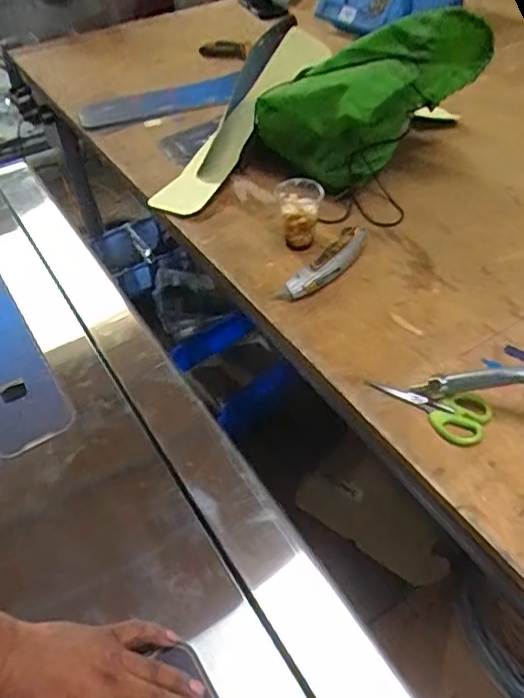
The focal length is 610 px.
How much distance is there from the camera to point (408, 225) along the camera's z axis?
0.871m

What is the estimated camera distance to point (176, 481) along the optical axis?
2.049 ft

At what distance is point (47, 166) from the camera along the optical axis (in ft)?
7.802

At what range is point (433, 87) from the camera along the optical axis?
843mm

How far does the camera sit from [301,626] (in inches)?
21.28

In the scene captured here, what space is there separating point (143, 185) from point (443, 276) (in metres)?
0.546

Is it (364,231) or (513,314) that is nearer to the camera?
(513,314)

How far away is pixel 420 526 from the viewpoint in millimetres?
1101

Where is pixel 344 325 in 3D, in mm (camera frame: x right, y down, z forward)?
(98, -28, 717)

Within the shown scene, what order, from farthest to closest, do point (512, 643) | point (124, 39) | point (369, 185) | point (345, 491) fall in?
point (124, 39), point (345, 491), point (512, 643), point (369, 185)

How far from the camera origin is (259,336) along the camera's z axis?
1404mm

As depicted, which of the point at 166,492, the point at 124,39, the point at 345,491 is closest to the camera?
the point at 166,492

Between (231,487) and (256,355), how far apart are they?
0.808 m

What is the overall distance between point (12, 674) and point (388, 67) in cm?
76.7

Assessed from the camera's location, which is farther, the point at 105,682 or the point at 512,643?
the point at 512,643

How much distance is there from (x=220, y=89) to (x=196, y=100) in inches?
2.01

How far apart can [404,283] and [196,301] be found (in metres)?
0.936

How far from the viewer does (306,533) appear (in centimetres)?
114.9

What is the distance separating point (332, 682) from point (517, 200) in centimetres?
72.1

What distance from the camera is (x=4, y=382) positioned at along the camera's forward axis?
74.4cm

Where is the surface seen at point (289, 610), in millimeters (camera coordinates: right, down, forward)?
(25, 236, 546)

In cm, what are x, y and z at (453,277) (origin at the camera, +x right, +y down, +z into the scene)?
(24.5, -9.1, 77.3)

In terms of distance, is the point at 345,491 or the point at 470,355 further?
the point at 345,491
